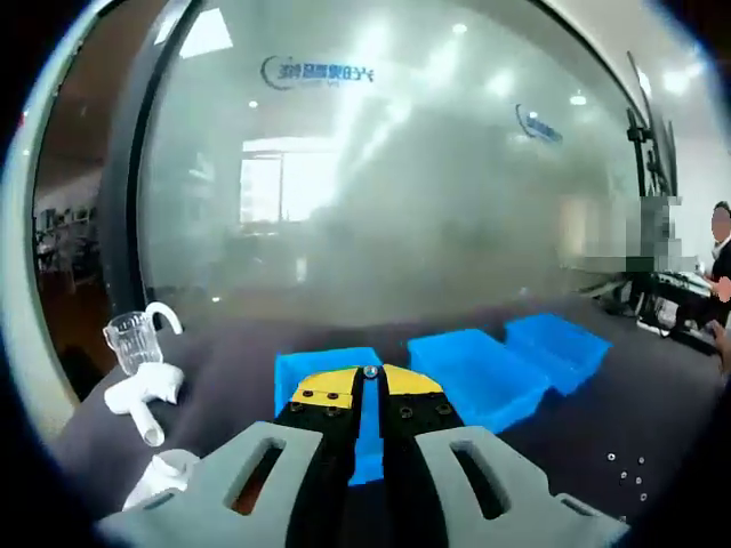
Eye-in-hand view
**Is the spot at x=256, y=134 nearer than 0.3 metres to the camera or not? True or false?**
false

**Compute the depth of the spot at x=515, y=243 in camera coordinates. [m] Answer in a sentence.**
The spot at x=515, y=243 has a depth from the camera of 0.557 metres.

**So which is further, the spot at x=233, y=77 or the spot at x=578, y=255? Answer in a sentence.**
Checking the spot at x=233, y=77 against the spot at x=578, y=255, the farther from the camera turns out to be the spot at x=578, y=255.

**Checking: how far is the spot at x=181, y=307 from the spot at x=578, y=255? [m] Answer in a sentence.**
The Euclidean distance from the spot at x=181, y=307 to the spot at x=578, y=255 measures 1.207 metres.

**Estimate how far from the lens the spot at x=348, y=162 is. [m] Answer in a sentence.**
The distance between the camera and the spot at x=348, y=162 comes out to 0.427 metres.

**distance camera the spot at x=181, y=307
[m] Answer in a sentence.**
Measured from the camera, the spot at x=181, y=307 is 0.398 metres away.

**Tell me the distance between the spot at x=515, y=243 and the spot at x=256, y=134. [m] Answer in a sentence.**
A string stretched from the spot at x=515, y=243 to the spot at x=256, y=134 would measure 0.652 metres.

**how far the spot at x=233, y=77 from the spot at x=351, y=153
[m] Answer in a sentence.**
The spot at x=233, y=77 and the spot at x=351, y=153 are 0.322 metres apart.

